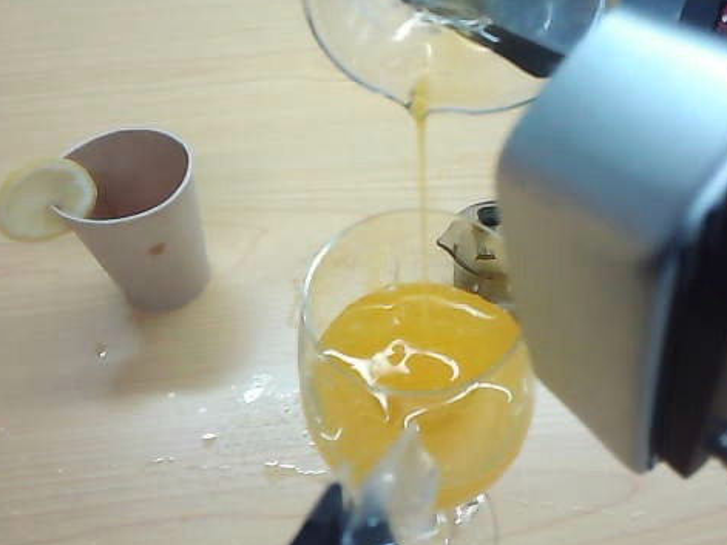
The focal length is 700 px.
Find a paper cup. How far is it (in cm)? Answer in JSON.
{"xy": [142, 230], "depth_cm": 37.0}
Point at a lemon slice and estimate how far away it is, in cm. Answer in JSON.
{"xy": [45, 184], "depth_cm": 35.8}
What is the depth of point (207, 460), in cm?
37.1
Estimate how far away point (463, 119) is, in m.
0.551
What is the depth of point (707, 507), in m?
0.354
